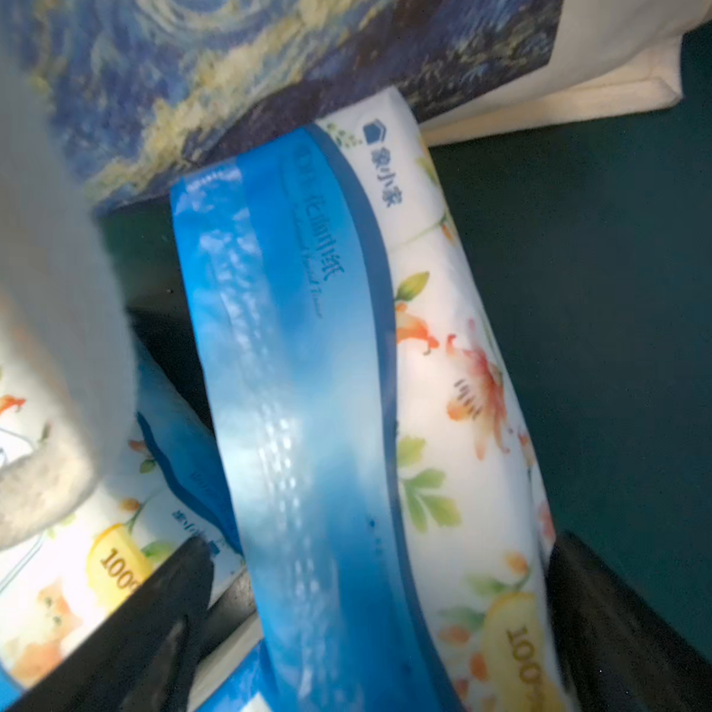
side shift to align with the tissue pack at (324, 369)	10 mm to the left
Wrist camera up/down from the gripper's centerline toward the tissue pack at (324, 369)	up
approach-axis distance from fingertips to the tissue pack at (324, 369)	11 mm
